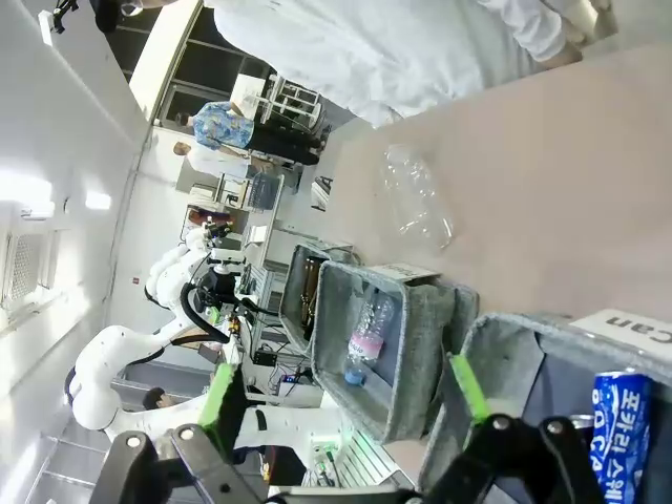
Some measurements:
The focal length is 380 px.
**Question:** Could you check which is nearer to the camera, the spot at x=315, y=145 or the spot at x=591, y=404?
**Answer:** The spot at x=591, y=404

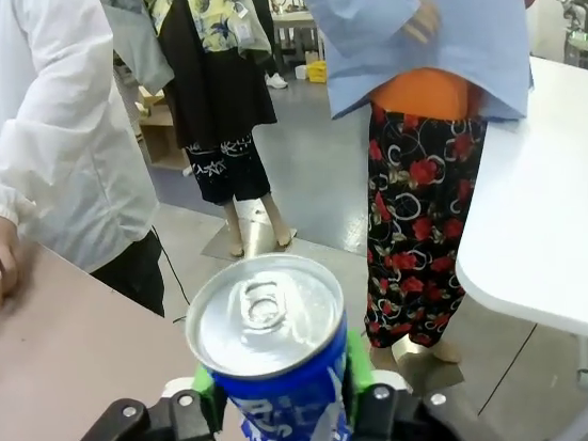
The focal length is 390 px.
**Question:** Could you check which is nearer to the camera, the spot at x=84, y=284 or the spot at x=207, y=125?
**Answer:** The spot at x=84, y=284

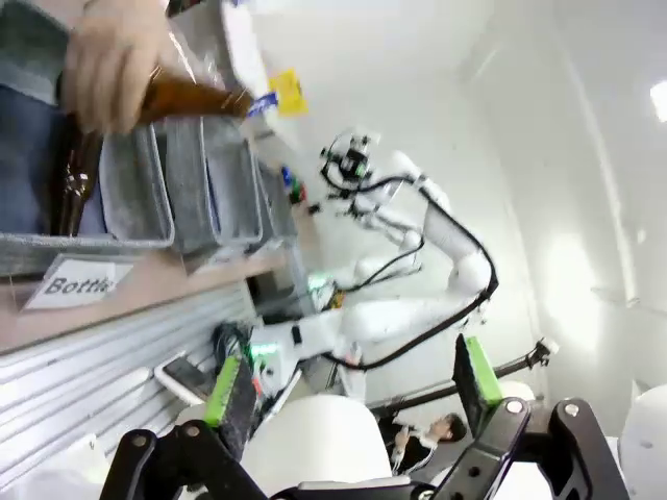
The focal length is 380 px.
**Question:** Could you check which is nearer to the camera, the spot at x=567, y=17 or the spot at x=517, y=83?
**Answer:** The spot at x=567, y=17

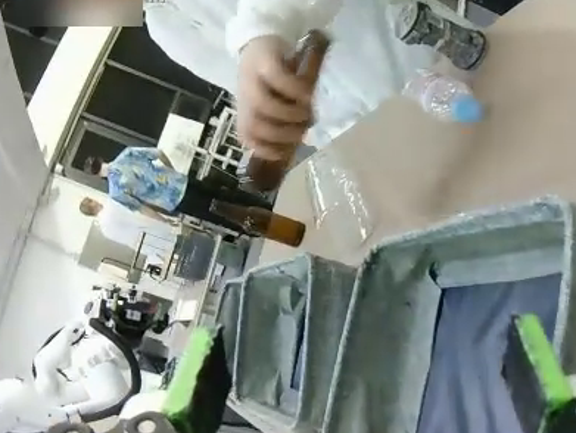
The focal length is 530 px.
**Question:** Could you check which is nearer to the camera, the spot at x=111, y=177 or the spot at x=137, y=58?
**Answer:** The spot at x=111, y=177

